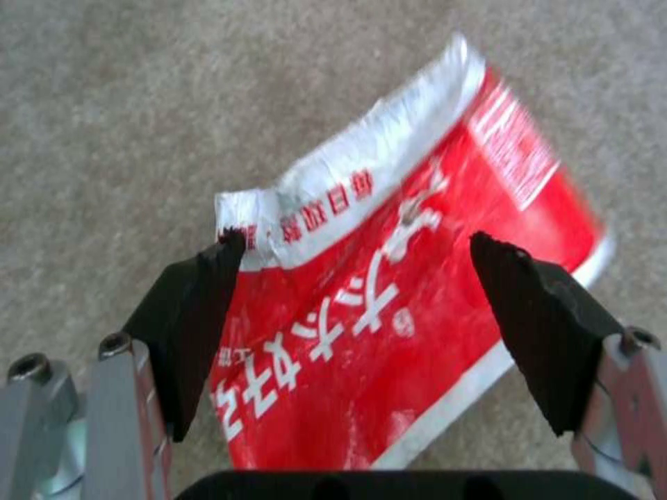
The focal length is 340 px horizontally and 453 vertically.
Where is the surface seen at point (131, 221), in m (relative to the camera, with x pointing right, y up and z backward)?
(-0.086, 0.010, -0.142)

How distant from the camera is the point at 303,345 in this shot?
11.9 cm

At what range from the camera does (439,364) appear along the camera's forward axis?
0.124 meters

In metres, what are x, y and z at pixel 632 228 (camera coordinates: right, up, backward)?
(0.158, 0.010, -0.178)

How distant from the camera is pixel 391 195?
12.9 cm

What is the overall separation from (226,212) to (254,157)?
42 mm

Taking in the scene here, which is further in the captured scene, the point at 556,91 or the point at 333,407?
the point at 556,91

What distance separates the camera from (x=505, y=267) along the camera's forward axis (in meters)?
0.109

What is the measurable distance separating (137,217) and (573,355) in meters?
0.158

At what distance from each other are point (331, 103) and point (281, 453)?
0.128 meters

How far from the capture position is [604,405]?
7.6 cm

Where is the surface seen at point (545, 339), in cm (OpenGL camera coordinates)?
(5.8, -1.8, -9.2)

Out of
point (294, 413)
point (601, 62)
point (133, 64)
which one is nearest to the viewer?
point (294, 413)

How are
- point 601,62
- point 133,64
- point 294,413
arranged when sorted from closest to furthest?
point 294,413, point 133,64, point 601,62

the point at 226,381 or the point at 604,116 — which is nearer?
the point at 226,381

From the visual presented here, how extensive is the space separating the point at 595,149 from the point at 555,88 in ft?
0.117

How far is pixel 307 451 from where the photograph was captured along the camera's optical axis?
0.111 meters

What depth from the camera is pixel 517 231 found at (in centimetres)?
13.5

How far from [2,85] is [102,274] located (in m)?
0.088

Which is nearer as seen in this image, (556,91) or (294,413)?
(294,413)

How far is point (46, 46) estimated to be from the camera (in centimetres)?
16.3

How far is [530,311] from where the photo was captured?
98mm

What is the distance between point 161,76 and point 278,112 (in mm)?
59
